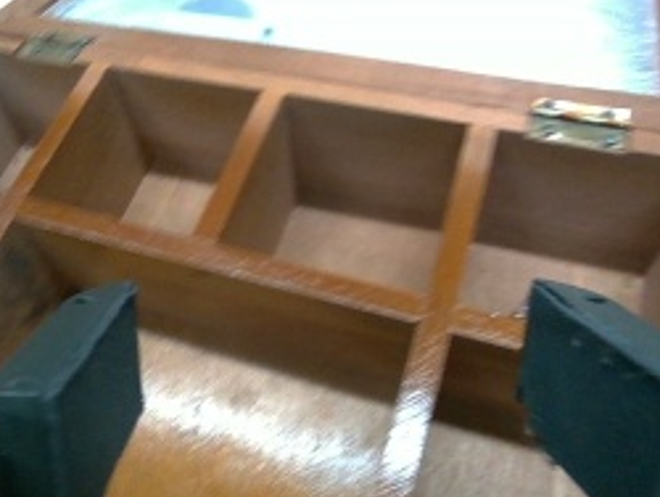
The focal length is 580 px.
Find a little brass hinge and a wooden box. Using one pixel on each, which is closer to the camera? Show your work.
Little brass hinge: at (568, 122), depth ≈ 15.8 cm
Wooden box: at (328, 202), depth ≈ 21.2 cm
Depths: 15.8 < 21.2
Closer: little brass hinge
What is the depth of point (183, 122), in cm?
20.5
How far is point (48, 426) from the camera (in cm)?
6.5
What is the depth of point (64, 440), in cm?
6.8
